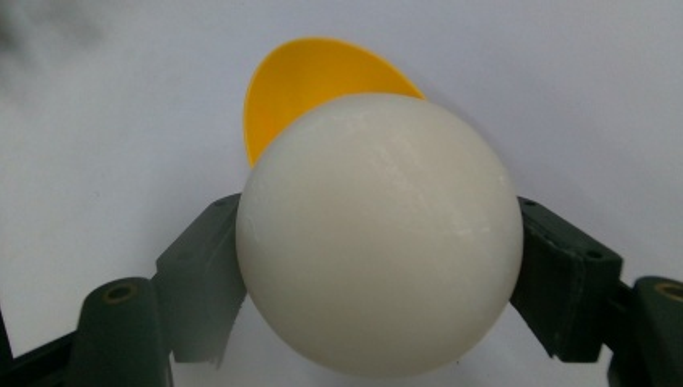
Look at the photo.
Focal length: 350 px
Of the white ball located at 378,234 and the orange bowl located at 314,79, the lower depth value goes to the white ball.
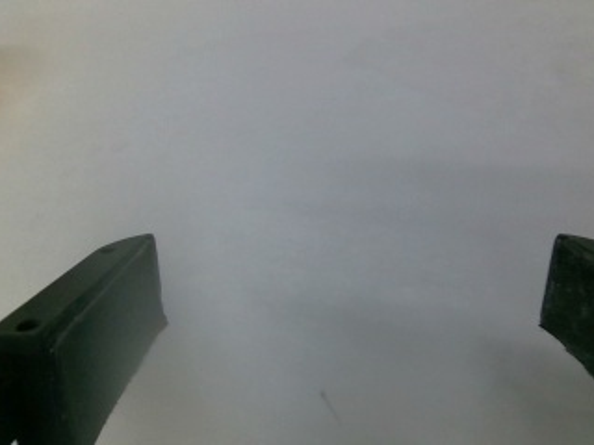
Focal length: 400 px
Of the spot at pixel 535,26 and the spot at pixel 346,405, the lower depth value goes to the spot at pixel 346,405.
